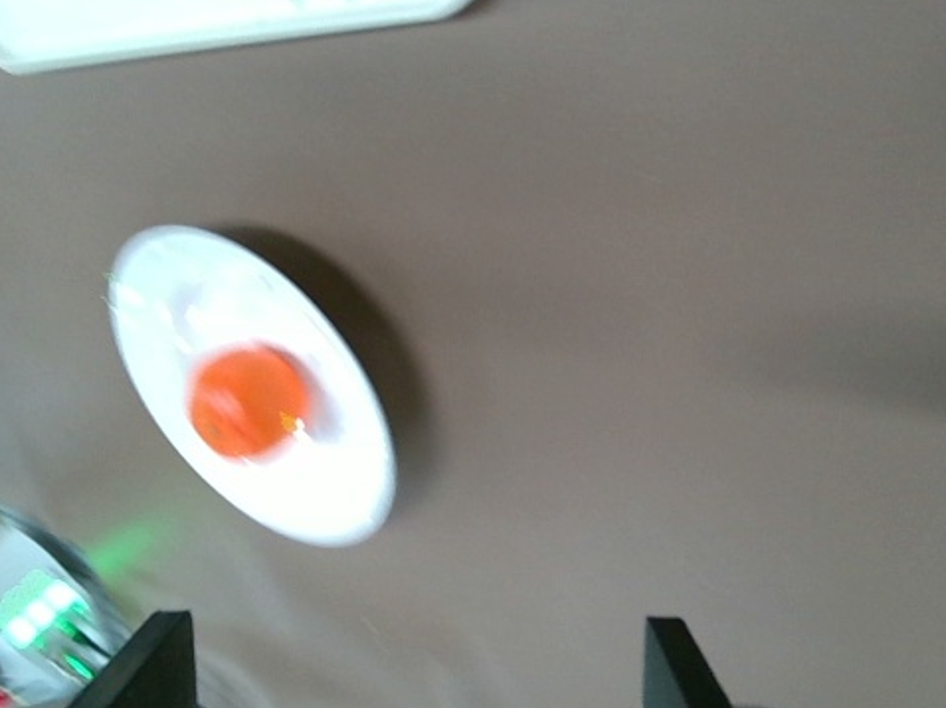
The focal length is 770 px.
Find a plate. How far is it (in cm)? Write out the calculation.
Position in the image: (196, 297)
Edges: (137, 236), (369, 534)
Span in pixels = √((369 − 137)² + (534 − 236)²) = 378 px
Physical span ≈ 23.4 cm
Distance = focal length × physical span / span in pixels = 770 × 23.4 / 378 = 47.7 cm
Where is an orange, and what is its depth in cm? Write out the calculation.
Position in the image: (248, 392)
Edges: (195, 426), (301, 373)
Span in pixels = √((301 − 195)² + (426 − 373)²) = 119 px
Physical span ≈ 7.0 cm
Distance = focal length × physical span / span in pixels = 770 × 7.0 / 119 = 45.3 cm
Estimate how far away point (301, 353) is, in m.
0.459
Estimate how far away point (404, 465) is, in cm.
48.8
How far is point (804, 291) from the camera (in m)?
0.303
